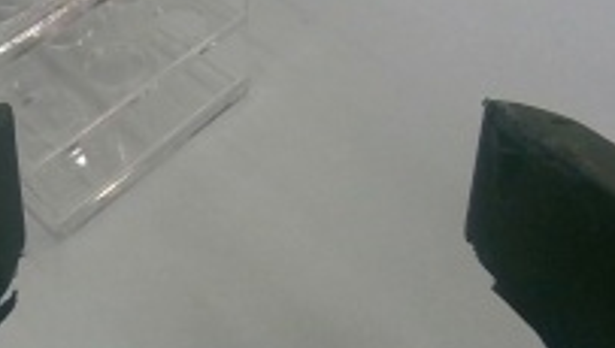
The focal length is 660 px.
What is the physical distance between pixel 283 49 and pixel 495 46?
0.07m

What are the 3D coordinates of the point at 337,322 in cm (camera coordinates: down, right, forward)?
(3.9, 0.7, 17.7)

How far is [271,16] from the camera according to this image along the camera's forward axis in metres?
0.24

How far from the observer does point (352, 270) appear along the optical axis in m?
0.19

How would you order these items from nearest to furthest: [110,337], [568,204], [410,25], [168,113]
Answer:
[568,204] < [110,337] < [168,113] < [410,25]

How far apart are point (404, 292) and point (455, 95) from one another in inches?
2.94

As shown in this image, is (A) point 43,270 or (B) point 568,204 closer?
(B) point 568,204

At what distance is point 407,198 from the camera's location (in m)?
0.20

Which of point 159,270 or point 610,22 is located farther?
point 610,22

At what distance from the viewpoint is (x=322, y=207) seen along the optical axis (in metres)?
0.20

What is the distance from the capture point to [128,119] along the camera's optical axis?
0.21m

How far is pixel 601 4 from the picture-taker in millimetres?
255

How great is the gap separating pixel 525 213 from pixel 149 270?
4.65 inches

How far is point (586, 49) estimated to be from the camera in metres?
0.24

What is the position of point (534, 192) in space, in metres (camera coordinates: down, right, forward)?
(0.002, 0.027, 0.087)

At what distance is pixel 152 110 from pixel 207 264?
2.32 inches

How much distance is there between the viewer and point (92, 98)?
177mm

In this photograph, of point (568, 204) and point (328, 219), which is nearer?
point (568, 204)

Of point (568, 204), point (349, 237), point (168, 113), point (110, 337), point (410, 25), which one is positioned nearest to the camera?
point (568, 204)

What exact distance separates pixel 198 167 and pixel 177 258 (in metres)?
0.03

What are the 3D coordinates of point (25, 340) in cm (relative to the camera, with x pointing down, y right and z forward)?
(4.4, -7.4, 16.6)

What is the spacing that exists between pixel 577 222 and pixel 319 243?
0.368 feet

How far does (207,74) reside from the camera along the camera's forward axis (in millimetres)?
223
